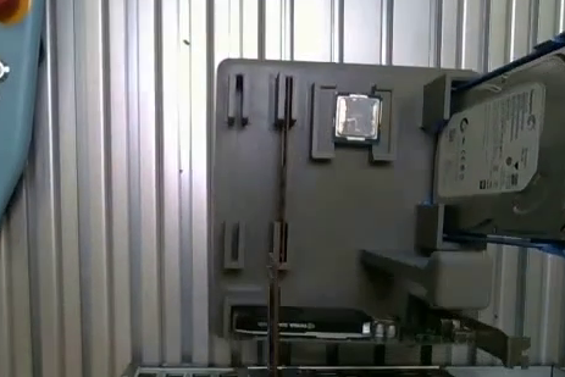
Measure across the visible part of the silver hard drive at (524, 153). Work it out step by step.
Real size ≈ 9.7 cm
Edges: (519, 236), (531, 61)
Size in the image = √((531 − 519)² + (236 − 61)²) = 175 px
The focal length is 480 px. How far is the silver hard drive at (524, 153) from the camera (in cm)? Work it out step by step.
Distance = focal length × real size / size in the image = 480 × 9.7 / 175 = 26.6 cm
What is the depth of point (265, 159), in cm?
36.7
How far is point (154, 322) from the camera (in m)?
0.383
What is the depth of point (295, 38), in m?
0.370
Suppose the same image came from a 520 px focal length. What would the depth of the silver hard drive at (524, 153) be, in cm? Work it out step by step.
Distance = focal length × real size / size in the image = 520 × 9.7 / 175 = 28.8 cm
